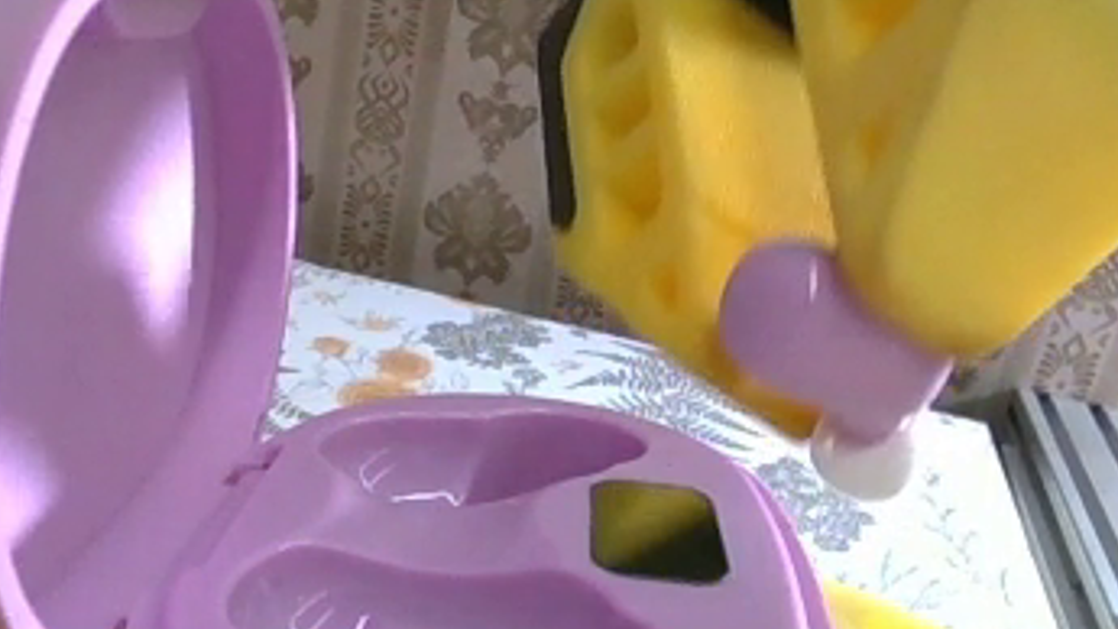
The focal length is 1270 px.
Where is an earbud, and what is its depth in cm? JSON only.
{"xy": [827, 351], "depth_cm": 11.1}
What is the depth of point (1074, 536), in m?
0.589
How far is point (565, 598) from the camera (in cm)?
7.3
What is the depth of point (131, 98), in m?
0.086
